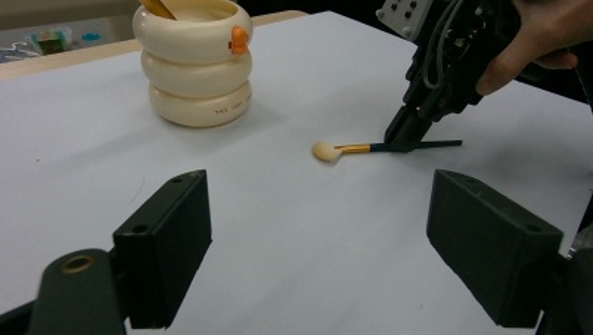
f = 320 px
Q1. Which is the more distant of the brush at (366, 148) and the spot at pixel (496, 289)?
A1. The brush at (366, 148)

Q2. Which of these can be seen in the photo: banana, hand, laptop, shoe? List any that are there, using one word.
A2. Hand

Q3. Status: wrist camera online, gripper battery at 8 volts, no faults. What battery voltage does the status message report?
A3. The status message reports a gripper battery voltage of 8 volts.

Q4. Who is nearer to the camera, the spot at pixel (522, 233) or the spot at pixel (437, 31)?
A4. The spot at pixel (522, 233)

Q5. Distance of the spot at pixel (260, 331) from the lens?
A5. Around 17.8 cm

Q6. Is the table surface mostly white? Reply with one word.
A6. Yes

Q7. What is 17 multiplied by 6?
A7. 17 multiplied by 6 is 102.

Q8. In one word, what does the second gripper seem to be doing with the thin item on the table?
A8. Grasping

